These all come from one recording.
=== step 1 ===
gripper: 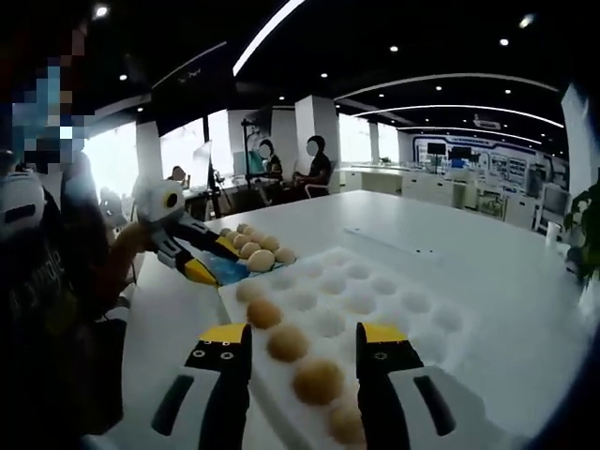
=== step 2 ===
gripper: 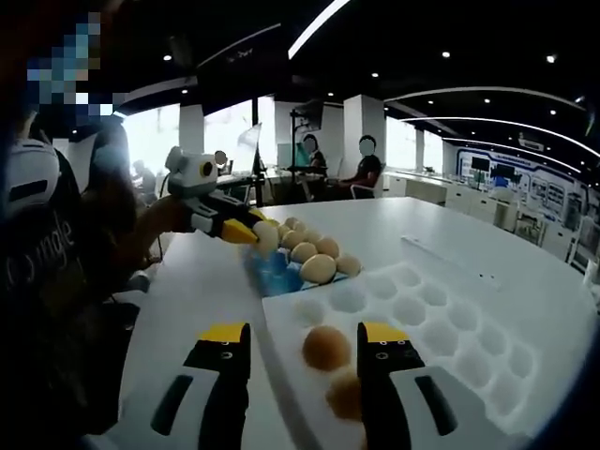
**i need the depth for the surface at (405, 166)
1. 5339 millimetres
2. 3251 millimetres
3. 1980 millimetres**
1

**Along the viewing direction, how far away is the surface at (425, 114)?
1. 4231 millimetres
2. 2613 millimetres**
1

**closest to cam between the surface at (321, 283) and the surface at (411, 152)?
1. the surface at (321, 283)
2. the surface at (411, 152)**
1

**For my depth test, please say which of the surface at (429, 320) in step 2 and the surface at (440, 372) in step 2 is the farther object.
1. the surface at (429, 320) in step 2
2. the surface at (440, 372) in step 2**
1

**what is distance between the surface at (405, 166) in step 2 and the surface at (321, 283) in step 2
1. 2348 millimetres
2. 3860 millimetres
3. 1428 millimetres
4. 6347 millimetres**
4

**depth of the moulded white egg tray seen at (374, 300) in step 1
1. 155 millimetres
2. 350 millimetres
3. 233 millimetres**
3

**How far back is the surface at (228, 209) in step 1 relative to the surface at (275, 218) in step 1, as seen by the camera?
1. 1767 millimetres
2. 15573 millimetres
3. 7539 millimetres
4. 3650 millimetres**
1

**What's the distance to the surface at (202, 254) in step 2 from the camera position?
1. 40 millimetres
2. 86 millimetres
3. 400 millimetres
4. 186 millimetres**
3

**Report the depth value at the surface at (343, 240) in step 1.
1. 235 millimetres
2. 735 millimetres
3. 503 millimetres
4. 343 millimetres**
3

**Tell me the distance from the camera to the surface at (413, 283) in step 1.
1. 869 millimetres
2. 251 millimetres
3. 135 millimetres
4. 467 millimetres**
2

